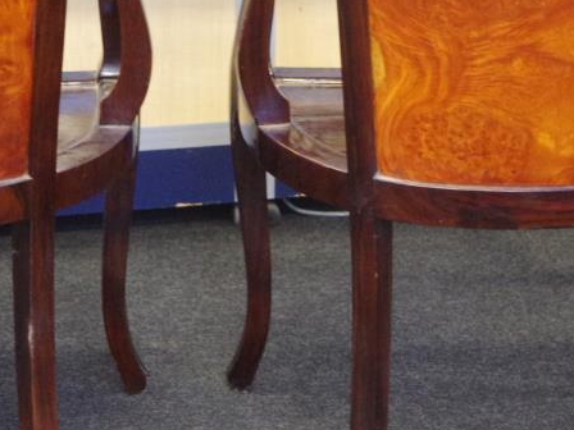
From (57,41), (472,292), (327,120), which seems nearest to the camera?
(57,41)

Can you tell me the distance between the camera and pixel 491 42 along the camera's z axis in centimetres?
139

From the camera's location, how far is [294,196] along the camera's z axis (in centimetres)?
261

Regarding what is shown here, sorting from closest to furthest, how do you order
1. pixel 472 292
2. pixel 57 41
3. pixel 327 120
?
1. pixel 57 41
2. pixel 327 120
3. pixel 472 292

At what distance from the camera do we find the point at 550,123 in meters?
1.42

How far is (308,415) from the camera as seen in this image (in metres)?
1.86

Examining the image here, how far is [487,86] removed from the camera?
4.61 ft

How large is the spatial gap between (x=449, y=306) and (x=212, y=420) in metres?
0.50

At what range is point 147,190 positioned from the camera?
2512 mm

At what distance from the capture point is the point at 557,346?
6.81 ft

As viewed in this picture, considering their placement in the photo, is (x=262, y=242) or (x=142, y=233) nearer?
(x=262, y=242)

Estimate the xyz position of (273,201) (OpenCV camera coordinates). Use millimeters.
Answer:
(-24, -24, 2568)

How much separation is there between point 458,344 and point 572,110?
0.71m

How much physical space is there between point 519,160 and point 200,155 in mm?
1140

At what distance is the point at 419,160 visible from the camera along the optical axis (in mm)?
1443

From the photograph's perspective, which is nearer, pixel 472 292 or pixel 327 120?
pixel 327 120

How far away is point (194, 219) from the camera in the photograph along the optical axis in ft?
8.40

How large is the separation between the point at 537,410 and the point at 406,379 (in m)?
0.18

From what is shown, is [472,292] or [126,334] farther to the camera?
[472,292]

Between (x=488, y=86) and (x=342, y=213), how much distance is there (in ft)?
3.99

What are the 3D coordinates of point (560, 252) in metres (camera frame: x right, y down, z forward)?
(0.44, 0.06, 2.43)

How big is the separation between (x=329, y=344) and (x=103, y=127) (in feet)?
1.84

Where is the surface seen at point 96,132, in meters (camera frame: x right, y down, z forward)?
(-0.21, -0.09, 1.64)
